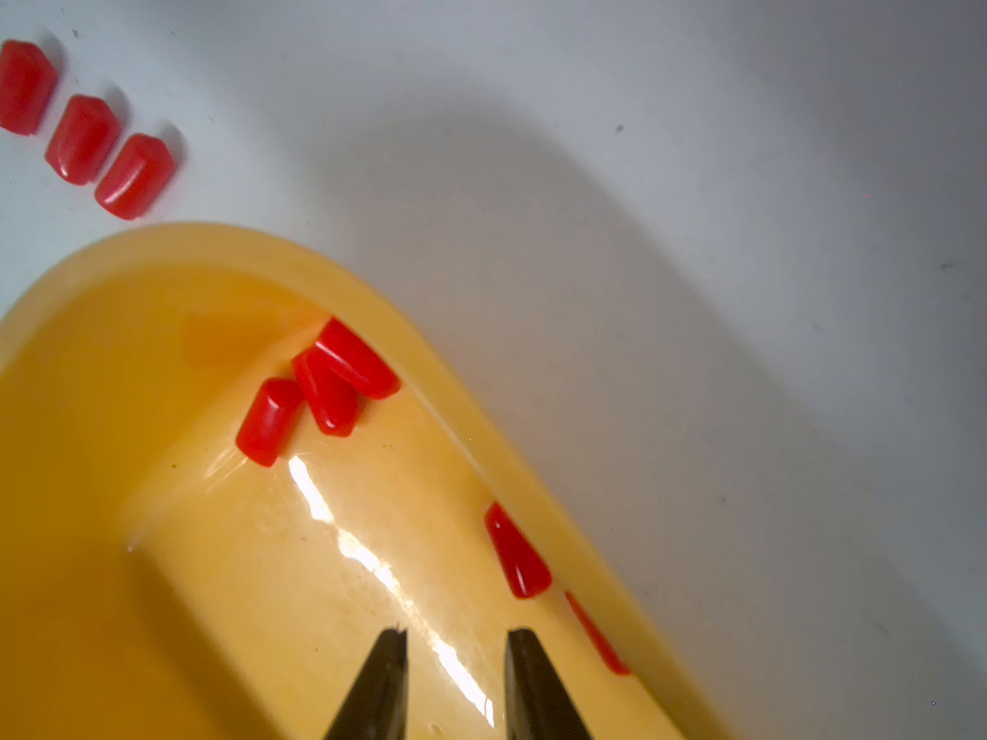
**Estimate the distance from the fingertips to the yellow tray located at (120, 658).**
106 millimeters

